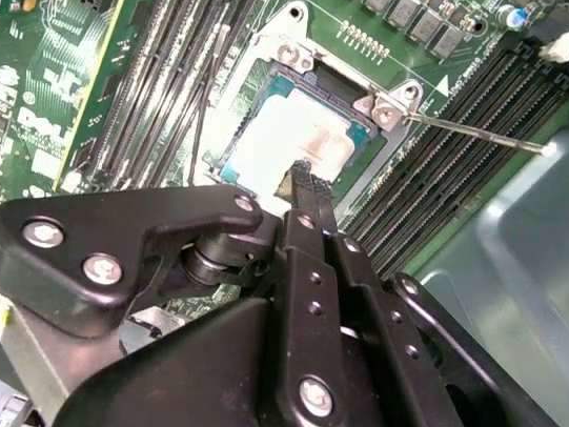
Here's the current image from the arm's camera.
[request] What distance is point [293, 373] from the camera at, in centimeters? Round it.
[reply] 6
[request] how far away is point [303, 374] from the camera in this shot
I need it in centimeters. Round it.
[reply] 6
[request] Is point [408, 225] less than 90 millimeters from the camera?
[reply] no
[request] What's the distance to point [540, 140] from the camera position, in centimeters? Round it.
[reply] 18
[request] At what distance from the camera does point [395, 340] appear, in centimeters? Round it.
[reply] 8
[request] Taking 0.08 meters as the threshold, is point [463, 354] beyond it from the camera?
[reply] yes
